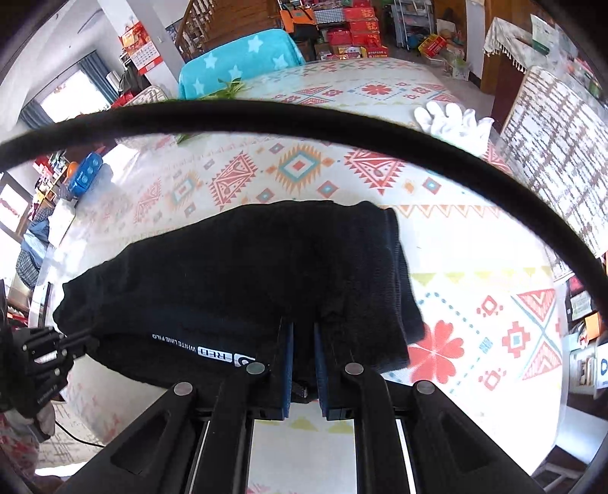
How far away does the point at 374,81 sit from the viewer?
340 mm

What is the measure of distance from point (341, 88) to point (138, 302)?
18.12 inches

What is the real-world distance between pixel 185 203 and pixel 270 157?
13.8cm

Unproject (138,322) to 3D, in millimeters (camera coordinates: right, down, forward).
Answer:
(-154, 58, 178)

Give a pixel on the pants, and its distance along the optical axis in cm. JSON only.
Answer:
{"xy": [265, 266], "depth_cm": 15.6}

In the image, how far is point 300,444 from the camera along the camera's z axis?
0.466 ft

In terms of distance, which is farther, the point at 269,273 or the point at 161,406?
the point at 269,273

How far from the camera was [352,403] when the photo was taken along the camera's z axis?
2.58 inches

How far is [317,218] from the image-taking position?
16.1cm

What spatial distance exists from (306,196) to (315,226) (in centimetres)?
9.7

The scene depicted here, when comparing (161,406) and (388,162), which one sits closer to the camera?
(161,406)

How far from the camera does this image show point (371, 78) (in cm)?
34.6

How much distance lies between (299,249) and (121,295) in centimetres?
19.6

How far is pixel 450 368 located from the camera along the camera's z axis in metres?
0.139

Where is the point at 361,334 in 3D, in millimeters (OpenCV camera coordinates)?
(37, 44, 134)

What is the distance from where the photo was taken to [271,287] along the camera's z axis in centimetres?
15.1

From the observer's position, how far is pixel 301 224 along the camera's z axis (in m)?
0.161

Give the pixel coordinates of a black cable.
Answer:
[304,114]

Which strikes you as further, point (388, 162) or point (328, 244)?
point (388, 162)
